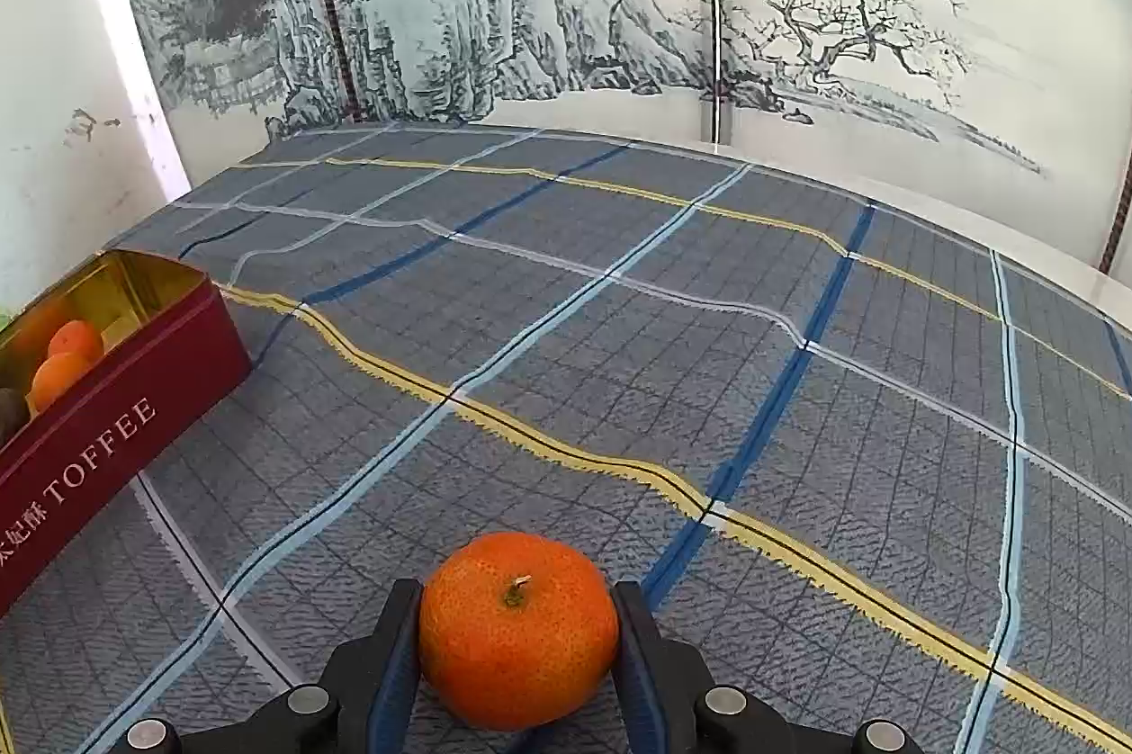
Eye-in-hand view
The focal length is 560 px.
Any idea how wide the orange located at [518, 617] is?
approximately 37 mm
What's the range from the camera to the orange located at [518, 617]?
approximately 96 mm
